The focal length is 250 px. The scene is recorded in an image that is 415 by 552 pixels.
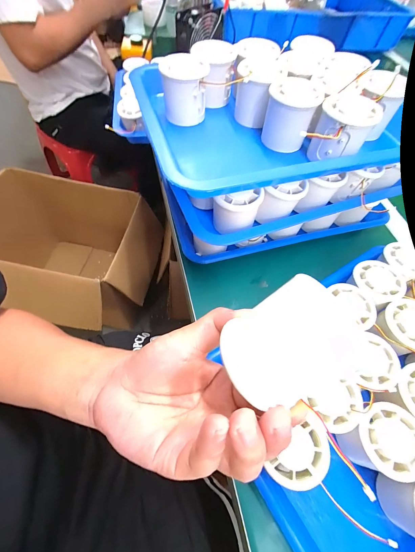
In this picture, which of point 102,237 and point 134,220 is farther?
point 102,237

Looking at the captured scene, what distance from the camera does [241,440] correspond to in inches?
4.50

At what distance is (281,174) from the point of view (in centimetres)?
23.6

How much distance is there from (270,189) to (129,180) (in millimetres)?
1273

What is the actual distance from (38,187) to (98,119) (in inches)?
12.29

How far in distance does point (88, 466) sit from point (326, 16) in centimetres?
120.2

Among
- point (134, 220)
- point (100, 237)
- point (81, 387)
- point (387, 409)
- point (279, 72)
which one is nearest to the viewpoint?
point (81, 387)

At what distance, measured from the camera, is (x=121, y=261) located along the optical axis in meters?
0.739

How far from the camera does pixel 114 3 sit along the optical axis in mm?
699

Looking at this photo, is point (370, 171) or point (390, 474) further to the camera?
point (370, 171)

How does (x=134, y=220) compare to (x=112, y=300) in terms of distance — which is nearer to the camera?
(x=112, y=300)

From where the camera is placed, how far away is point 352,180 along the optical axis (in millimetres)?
314

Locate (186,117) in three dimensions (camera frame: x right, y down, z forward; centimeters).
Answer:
(-2.7, -19.9, 31.5)

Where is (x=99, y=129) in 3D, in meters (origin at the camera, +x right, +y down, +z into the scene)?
(-0.364, -0.492, 0.844)

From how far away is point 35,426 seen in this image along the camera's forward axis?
289mm

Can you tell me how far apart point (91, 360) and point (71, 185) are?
0.854 metres

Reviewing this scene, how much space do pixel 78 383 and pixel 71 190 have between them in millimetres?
873

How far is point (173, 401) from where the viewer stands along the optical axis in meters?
0.177

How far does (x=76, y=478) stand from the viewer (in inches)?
12.48

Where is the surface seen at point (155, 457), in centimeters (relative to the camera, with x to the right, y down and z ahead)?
(-3.1, 10.8, 14.9)

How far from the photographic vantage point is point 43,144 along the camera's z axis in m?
1.003

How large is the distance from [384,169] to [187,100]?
0.255 meters

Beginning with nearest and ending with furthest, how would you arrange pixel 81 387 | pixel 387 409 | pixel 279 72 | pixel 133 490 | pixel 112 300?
pixel 81 387
pixel 387 409
pixel 279 72
pixel 133 490
pixel 112 300
